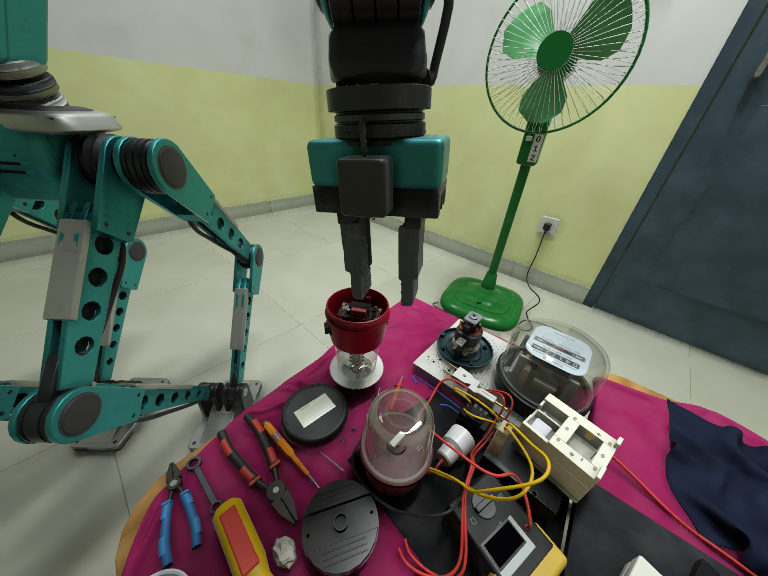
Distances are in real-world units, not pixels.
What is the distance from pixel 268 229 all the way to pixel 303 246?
1.304 ft

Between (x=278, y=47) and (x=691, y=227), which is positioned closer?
(x=691, y=227)

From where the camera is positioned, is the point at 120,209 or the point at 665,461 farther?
the point at 120,209

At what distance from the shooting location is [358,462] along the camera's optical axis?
1.186ft

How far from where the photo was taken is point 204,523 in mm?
301

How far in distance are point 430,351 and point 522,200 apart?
1246 millimetres

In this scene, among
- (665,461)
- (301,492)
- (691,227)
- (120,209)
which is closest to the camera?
(301,492)

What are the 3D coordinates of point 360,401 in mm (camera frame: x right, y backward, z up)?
(-37, -440, -180)

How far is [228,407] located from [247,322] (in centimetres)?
22.7

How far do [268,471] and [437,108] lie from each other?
1801 mm

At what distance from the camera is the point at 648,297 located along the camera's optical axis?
3.988 ft

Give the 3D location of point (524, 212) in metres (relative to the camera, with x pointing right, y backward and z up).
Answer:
(0.732, -1.444, 0.393)

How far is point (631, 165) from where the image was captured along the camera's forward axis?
1.110 meters

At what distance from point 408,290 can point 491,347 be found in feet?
1.140

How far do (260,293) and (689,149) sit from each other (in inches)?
70.09

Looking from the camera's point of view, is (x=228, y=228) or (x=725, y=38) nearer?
(x=228, y=228)

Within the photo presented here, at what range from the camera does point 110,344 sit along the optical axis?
0.741 m

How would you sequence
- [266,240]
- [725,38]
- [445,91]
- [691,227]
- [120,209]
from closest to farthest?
1. [120,209]
2. [725,38]
3. [691,227]
4. [445,91]
5. [266,240]

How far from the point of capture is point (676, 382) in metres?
1.001

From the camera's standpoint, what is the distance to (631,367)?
1051 millimetres

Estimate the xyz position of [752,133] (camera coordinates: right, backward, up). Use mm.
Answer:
(1184, -890, 496)

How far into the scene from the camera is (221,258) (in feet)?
5.132

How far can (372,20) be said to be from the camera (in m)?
0.155
